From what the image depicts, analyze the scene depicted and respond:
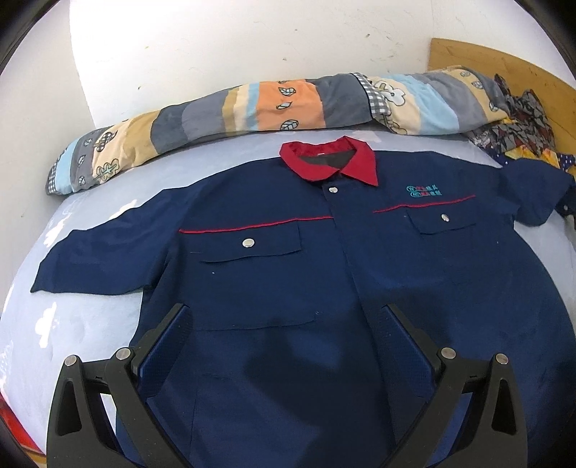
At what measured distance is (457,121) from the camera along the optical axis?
430 mm

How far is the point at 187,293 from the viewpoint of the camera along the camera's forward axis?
0.749 ft

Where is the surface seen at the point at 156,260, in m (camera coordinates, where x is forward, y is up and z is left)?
(0.253, -0.025, 0.169)

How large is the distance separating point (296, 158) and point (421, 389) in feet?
1.283

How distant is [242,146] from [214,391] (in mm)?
520

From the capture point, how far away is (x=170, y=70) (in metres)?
0.722

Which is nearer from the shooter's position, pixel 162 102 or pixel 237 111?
pixel 237 111

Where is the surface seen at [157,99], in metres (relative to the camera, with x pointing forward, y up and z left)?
(0.816, 0.720, 0.653)

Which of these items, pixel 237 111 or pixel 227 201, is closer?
pixel 227 201

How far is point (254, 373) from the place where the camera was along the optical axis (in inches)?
6.63

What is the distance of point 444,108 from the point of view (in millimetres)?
437

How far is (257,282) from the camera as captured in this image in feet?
0.760

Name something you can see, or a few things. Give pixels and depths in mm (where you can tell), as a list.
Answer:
- white wall (179,54)
- navy work shirt (324,269): 234 mm
- rolled patchwork quilt (252,108): 494 mm
- wooden headboard (503,61)

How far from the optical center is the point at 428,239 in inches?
9.35

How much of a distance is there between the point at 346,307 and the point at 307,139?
1.423 feet

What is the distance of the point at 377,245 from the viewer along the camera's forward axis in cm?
24.7

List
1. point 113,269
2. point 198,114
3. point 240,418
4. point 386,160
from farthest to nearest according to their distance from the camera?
point 198,114, point 386,160, point 113,269, point 240,418

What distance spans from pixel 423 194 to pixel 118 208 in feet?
2.029
